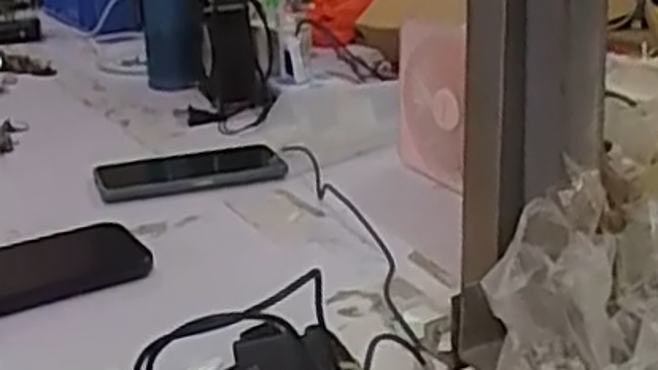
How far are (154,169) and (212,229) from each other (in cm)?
12.8

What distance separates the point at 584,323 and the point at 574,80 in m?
0.12

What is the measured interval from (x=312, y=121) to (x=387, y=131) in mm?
74

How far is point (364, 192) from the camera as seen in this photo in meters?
0.93

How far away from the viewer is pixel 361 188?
0.92 m

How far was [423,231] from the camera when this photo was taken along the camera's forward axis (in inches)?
38.62

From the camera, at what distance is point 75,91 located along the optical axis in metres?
1.19

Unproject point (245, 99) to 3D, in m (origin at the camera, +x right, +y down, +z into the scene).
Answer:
(-0.093, -0.096, 1.059)

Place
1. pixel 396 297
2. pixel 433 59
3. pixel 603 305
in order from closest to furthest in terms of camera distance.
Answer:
pixel 603 305 < pixel 396 297 < pixel 433 59

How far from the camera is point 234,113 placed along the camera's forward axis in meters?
1.03

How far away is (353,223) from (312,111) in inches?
7.87

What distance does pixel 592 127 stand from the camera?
1.646ft

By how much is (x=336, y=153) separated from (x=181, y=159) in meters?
0.14

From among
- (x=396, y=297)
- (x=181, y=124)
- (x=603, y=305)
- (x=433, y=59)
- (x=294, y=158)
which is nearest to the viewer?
(x=603, y=305)

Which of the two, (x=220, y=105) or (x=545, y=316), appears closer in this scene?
(x=545, y=316)

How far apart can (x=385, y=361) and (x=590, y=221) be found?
0.15m

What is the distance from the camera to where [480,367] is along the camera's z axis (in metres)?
0.55

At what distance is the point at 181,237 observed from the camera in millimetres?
741

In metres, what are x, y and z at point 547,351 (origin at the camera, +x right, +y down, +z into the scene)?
(0.108, 0.082, 0.481)

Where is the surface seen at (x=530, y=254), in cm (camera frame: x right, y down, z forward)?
(10.0, 3.5, 48.4)

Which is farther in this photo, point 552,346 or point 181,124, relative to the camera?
point 181,124

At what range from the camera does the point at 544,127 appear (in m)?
0.53

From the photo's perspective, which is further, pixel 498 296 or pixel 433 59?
pixel 433 59
